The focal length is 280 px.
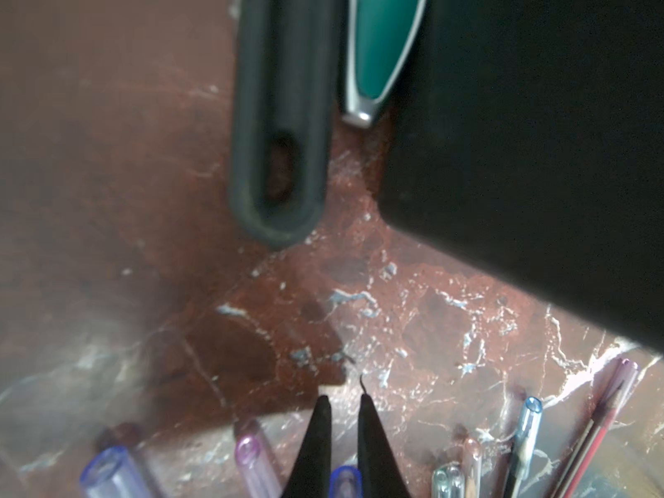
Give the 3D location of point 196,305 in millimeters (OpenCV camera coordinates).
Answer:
(-37, 14, 77)

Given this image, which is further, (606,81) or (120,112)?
(120,112)

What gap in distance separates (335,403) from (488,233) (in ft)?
0.278

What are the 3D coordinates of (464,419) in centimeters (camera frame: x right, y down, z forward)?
(6.5, 7.9, 13.5)

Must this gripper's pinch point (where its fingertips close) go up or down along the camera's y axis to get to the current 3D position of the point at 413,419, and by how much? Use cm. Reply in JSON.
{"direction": "down", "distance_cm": 2.0}

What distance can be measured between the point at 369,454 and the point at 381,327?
40 mm

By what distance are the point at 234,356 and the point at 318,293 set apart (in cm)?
3.0

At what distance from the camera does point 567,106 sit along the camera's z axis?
35mm

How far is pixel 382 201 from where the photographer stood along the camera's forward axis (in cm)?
8.1

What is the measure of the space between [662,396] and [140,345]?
393 millimetres

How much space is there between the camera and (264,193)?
0.063m

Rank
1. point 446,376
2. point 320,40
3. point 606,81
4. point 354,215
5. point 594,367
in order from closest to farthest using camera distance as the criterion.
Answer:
point 606,81, point 320,40, point 354,215, point 446,376, point 594,367

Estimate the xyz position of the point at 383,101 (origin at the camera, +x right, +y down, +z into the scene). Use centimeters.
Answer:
(1.3, -3.4, 6.7)

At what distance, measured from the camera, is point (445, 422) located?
5.12 inches

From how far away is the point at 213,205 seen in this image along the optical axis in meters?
0.073

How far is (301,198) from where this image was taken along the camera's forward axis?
65mm

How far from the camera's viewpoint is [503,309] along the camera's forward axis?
0.125m

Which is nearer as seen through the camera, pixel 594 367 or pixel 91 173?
pixel 91 173

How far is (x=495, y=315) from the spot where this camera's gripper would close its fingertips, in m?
0.079

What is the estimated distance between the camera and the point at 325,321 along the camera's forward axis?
9.3cm

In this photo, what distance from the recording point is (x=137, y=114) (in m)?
0.063

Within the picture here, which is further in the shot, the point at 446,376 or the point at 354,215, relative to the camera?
the point at 446,376

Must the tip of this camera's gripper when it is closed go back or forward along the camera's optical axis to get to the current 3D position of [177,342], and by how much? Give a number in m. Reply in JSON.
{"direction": "back", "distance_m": 0.017}

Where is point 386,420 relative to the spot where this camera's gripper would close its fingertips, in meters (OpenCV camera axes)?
(0.019, 0.017, 0.020)

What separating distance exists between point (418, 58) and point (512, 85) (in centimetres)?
3.2

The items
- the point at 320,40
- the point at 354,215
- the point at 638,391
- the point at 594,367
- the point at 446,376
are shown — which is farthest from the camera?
the point at 638,391

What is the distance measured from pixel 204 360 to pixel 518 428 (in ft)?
0.571
